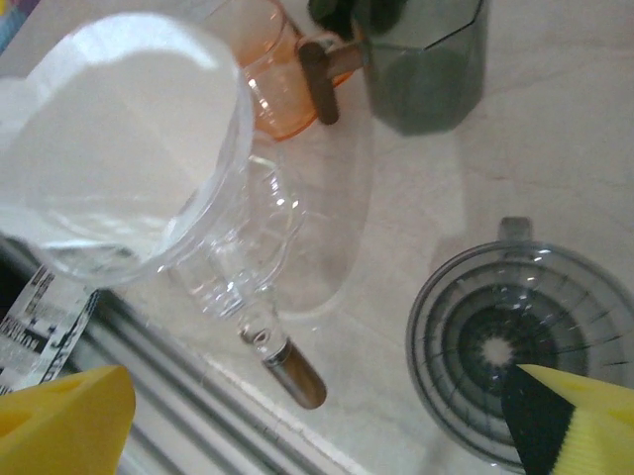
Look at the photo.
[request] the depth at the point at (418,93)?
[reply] about 26 cm
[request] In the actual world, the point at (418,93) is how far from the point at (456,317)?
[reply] about 15 cm
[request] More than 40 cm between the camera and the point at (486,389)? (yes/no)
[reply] no
